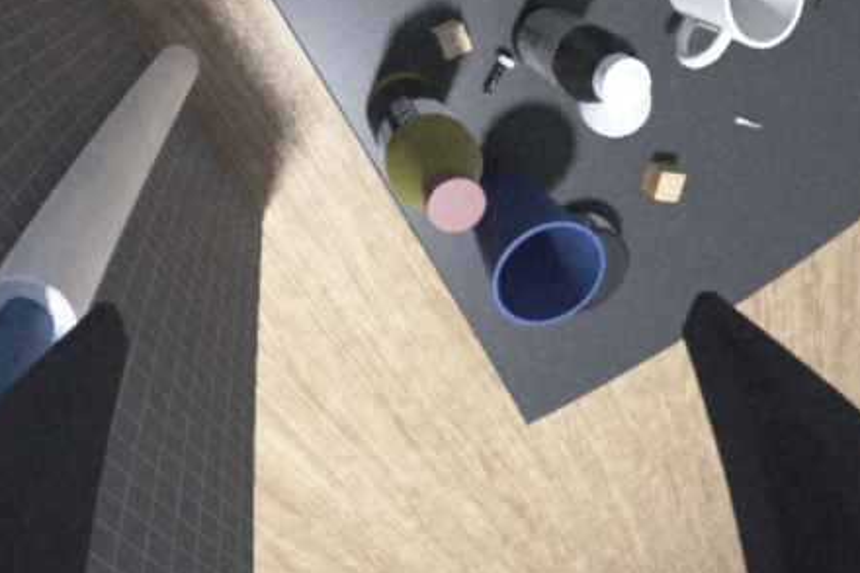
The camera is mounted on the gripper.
[request] How far in the gripper's pointing direction does the bottle at pixel (579, 57) lie beyond the fingertips? Give it in cm. Tell me briefly.
[reply] 25.3cm ahead.
[request] Looking at this photo, what's the depth of the block at pixel (452, 40)? Give it in cm. Tell me briefly.
[reply] 42.3cm or so.
[request] What's the approach distance from the fingertips to the cup at pixel (544, 259)? Give it in cm. Tell me briefly.
[reply] 27.1cm or so.
[request] What is the current distance between the fingertips and the bottle at pixel (427, 151)? Give it in cm. Tell me briefly.
[reply] Roughly 23.2cm.
[request] Is the block at pixel (452, 40) left or right of the gripper, and by how much? Give it in cm. Tell me briefly.
[reply] Roughly 5.5cm to the right.
[request] The bolt at pixel (497, 73) — how far ahead of the fingertips along the approach axis? Give it in cm. Tell me briefly.
[reply] The bolt at pixel (497, 73): 33.8cm.
